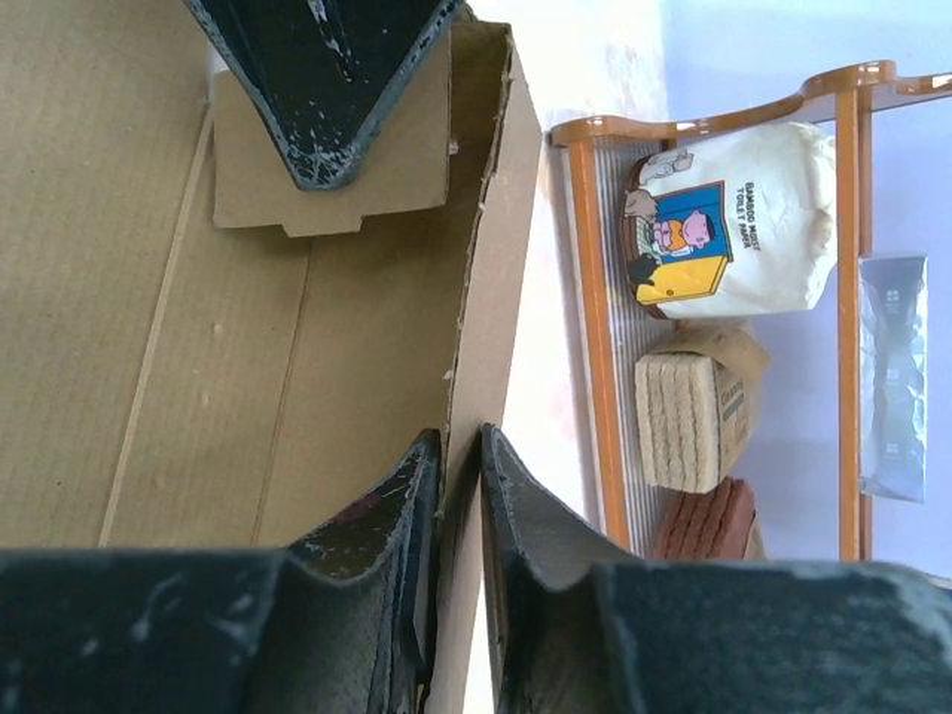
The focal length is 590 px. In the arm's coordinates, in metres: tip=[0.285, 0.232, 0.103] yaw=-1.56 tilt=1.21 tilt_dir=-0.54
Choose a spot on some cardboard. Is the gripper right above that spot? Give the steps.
Cardboard: at (213, 386)
Where the gripper would land: (253, 425)
Offset right in the picture ≈ -0.015 m
Offset up in the picture ≈ 0.014 m
Picture right, in the arm's axes = (cos(yaw), sin(yaw)) = (cos(-1.56), sin(-1.56)) = (0.011, -1.000)
Picture up, in the arm's axes = (-sin(yaw), cos(yaw)) = (1.000, 0.011)
Move = offset right * picture right + offset up * picture up = -0.015 * (0.011, -1.000) + 0.014 * (1.000, 0.011) = (0.014, 0.015) m
Target = tip + move = (0.285, 0.232) + (0.014, 0.015) = (0.299, 0.247) m
Distance to move = sqrt(0.014^2 + 0.015^2) = 0.021 m
Lined up (within 0.02 m)? 0.021 >= 0.02, so no
